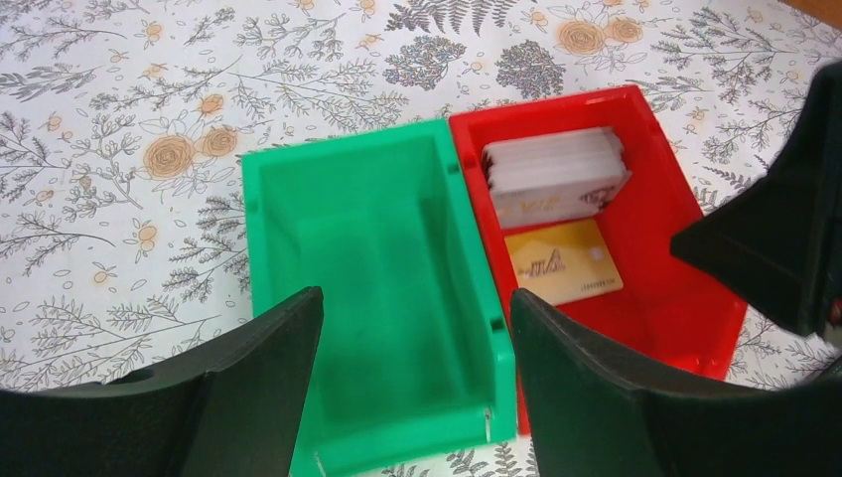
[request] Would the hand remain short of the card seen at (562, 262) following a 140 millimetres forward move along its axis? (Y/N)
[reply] N
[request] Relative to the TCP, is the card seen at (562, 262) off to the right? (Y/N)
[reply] Y
